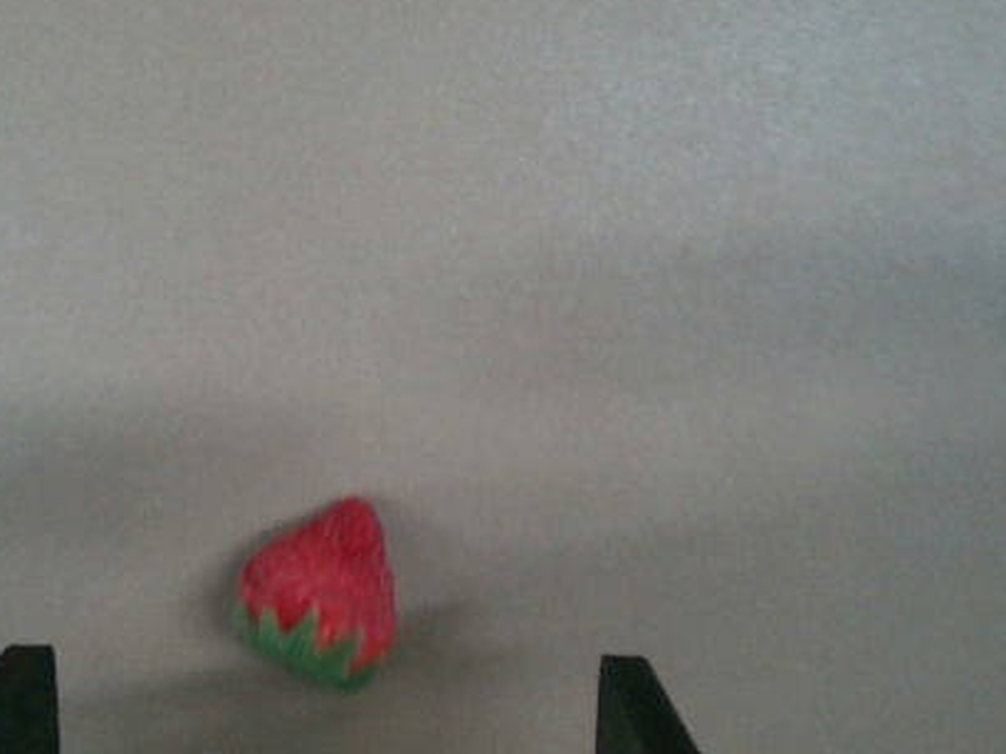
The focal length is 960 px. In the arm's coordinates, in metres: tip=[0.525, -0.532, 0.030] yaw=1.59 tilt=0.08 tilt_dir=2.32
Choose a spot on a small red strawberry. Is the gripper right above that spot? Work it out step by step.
Small red strawberry: at (317, 609)
Spot straight below the gripper: (328, 675)
Error right in the image ≈ -0.002 m
Error up in the image ≈ 0.013 m
Image right, in the arm's axes = (cos(yaw), sin(yaw)) = (cos(1.59), sin(1.59)) = (-0.019, 1.000)
Image up, in the arm's axes = (-sin(yaw), cos(yaw)) = (-1.000, -0.019)
Move = error right × image right + error up × image up = -0.002 × (-0.019, 1.000) + 0.013 × (-1.000, -0.019) = (-0.013, -0.002) m
Target = tip + move = (0.525, -0.532) + (-0.013, -0.002) = (0.512, -0.534) m
Distance to move = √((-0.013)² + (-0.002)²) = 0.013 m
Lined up (within 0.02 m)? 0.013 < 0.02, so yes
